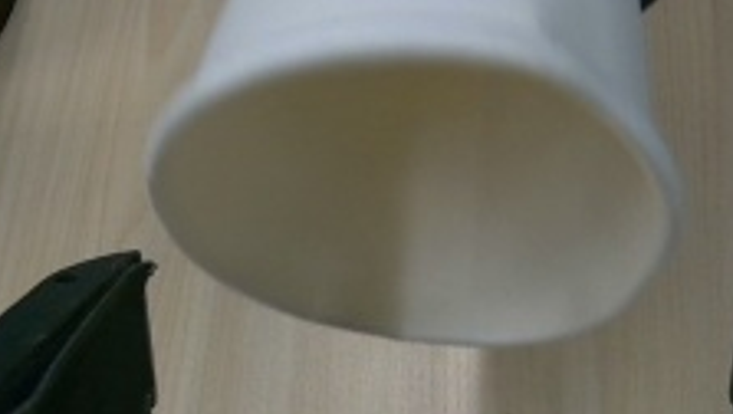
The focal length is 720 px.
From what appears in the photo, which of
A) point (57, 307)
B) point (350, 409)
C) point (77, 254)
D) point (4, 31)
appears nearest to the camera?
point (57, 307)

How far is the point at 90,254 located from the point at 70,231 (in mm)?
13

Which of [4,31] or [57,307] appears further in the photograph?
[4,31]

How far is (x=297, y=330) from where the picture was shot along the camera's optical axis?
7.86 inches

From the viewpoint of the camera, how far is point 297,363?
0.196m

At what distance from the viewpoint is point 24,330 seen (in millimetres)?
74

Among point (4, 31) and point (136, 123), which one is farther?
point (4, 31)

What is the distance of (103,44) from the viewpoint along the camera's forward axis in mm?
269

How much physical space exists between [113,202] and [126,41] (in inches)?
2.56

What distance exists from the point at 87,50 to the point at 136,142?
51 millimetres

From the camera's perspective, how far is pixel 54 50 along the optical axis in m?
0.276

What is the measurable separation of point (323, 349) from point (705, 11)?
0.142 m

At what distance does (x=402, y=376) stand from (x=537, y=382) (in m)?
0.035

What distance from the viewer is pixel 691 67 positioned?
193mm

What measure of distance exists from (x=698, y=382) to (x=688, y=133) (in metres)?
0.066

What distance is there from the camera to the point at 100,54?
26.7 cm

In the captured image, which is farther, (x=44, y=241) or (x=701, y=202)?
(x=44, y=241)

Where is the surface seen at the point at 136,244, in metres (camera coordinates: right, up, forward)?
(-0.073, -0.012, 0.229)

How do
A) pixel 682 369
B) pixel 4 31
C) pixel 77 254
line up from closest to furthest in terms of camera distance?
1. pixel 682 369
2. pixel 77 254
3. pixel 4 31

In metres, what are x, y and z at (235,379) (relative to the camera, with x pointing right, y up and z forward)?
(-0.037, -0.049, 0.200)

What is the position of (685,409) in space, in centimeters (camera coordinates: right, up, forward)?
(7.4, -4.7, 16.1)

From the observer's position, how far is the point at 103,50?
0.268 m

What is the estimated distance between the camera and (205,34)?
10.02 inches
